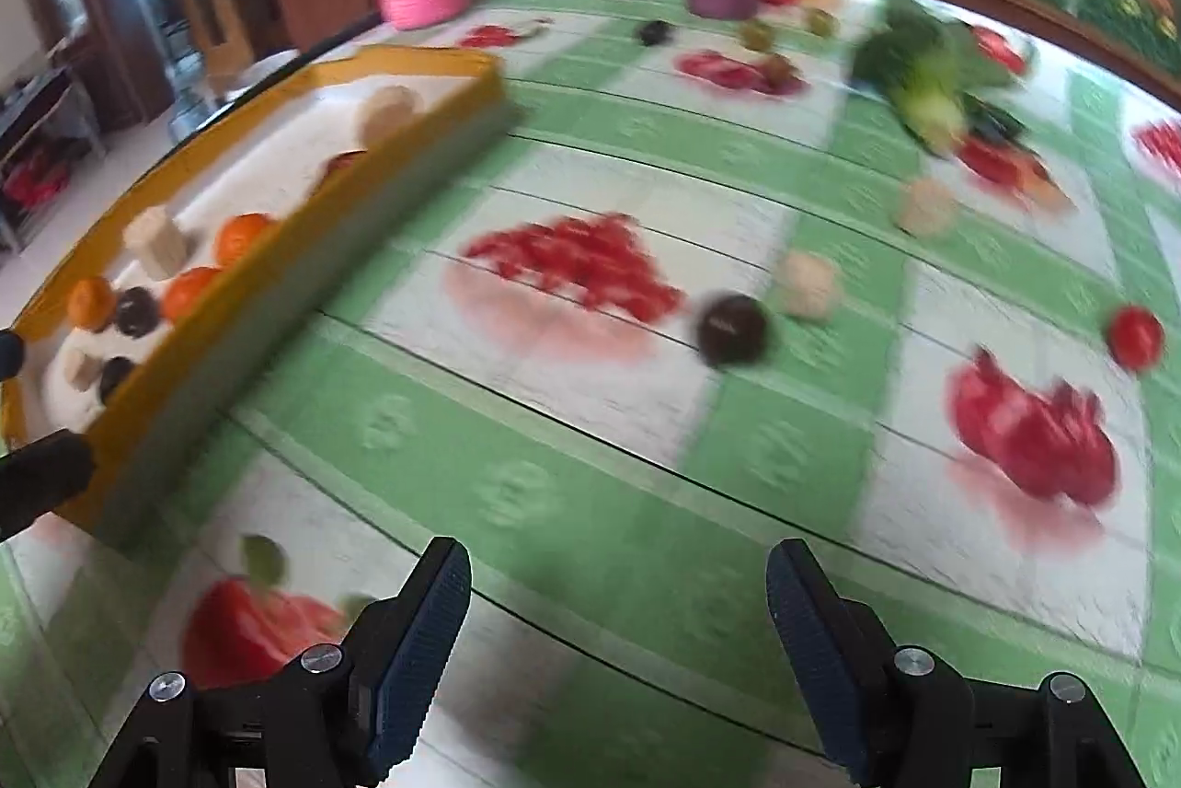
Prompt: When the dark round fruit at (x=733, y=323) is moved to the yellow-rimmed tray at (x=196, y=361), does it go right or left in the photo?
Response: Left.

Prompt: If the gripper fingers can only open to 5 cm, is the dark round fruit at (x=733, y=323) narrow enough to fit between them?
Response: Yes.

